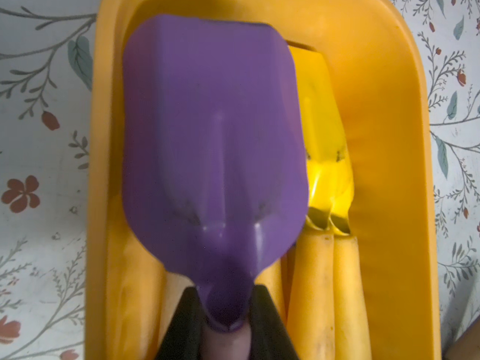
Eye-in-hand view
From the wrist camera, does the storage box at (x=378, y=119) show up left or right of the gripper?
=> Right.
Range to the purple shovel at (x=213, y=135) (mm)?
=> 84 millimetres.
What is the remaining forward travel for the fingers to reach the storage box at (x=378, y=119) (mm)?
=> 83 millimetres.
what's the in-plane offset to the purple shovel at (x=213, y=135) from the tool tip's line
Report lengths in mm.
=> Left by 3 millimetres and up by 56 millimetres.
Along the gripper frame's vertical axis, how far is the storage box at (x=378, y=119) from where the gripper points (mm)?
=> Up by 38 millimetres.
